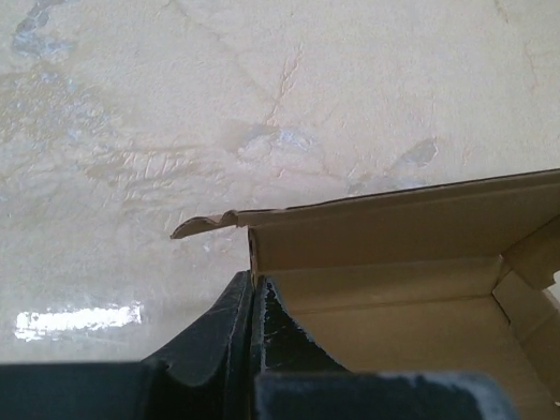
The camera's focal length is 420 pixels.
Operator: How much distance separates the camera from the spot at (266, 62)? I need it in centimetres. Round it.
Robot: around 26 centimetres
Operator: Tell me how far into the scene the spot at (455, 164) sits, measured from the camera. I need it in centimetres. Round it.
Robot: around 25 centimetres
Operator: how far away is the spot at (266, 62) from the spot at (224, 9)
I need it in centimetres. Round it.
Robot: around 5 centimetres
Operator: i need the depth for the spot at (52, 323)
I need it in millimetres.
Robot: around 194 millimetres
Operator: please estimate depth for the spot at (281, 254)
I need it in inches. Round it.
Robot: around 7 inches
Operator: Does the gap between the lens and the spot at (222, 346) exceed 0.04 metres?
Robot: yes
